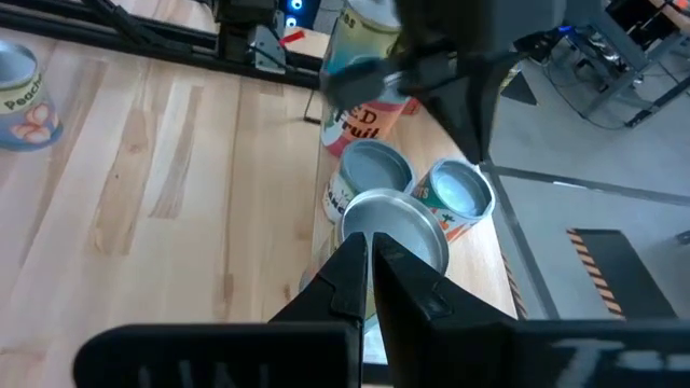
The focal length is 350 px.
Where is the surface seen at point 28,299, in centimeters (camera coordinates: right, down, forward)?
(-29.2, 9.8, 32.5)

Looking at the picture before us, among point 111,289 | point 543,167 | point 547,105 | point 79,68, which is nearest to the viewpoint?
point 111,289

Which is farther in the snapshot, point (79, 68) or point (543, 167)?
point (543, 167)

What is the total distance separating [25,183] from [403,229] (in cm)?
42.1

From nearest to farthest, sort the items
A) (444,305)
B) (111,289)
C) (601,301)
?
1. (444,305)
2. (111,289)
3. (601,301)

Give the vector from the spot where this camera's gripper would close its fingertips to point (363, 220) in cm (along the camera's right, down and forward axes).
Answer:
(0.2, -0.4, 9.5)

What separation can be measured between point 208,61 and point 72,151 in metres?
0.242

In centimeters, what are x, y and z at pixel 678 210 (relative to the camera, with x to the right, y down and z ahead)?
(240.3, 11.6, 248.7)

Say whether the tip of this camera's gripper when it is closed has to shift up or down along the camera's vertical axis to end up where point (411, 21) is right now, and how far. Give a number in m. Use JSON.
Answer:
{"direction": "up", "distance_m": 0.126}

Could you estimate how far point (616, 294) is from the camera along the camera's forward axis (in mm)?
1813

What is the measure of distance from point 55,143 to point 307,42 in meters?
0.453

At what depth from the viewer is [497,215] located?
1.862 m

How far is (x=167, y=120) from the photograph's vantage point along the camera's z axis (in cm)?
49.1

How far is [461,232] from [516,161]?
215.7cm

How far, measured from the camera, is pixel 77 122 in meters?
0.443

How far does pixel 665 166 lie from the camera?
2.811 m

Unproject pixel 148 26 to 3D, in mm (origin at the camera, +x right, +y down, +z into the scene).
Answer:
(-308, -267, 554)

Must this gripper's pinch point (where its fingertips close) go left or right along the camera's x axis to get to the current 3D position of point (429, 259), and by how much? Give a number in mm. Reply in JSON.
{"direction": "right", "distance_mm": 39}

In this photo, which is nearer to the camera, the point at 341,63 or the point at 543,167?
the point at 341,63

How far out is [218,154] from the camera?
48.6 centimetres

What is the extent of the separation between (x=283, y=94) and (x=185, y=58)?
15.9 centimetres

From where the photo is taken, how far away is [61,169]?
40.2 centimetres

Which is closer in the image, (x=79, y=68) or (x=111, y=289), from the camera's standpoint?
(x=111, y=289)

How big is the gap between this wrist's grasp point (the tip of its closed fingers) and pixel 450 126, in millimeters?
169

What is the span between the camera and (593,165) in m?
2.485

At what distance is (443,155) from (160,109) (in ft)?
1.292

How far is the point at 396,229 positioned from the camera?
0.679 feet
